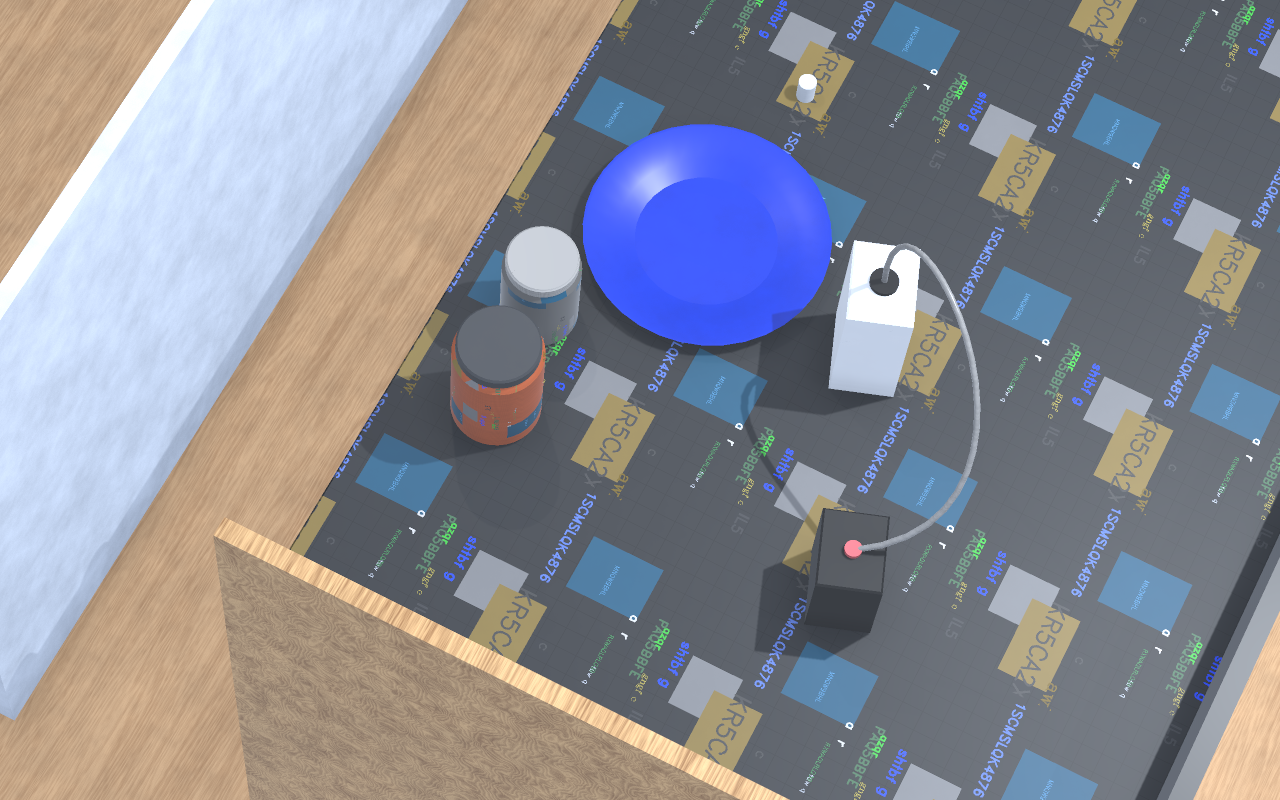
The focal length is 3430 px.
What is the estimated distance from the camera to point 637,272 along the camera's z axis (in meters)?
3.433

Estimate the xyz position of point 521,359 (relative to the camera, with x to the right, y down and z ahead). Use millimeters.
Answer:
(-112, -38, 3235)

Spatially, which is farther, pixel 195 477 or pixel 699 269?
pixel 195 477

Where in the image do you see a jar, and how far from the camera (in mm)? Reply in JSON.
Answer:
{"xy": [543, 280], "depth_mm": 3297}

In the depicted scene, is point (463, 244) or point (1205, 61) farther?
point (463, 244)

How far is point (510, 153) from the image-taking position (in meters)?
4.243

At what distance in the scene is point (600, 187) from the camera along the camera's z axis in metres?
3.457

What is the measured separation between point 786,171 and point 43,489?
0.850m

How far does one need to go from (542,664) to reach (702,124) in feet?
1.981

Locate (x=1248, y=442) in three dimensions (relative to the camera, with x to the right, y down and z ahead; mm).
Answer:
(604, 42, 3400)

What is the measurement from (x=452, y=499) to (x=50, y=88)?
1.176 m

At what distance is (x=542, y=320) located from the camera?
3341 mm

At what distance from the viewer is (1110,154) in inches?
138.99

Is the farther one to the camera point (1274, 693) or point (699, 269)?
point (1274, 693)

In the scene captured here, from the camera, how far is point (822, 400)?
3392 millimetres

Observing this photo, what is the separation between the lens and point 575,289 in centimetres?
332.1

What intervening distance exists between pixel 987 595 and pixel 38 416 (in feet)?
3.200

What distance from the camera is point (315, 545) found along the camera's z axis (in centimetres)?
329.4
